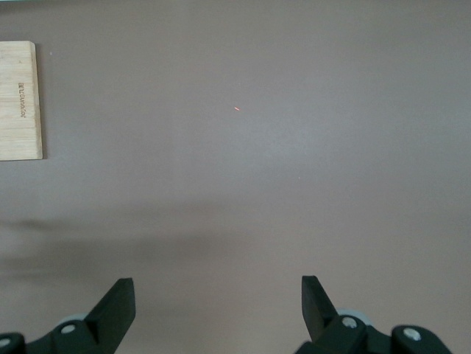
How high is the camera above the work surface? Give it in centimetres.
60.5 cm
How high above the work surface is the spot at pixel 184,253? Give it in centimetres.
0.0 cm
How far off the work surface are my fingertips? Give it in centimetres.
44.4 cm
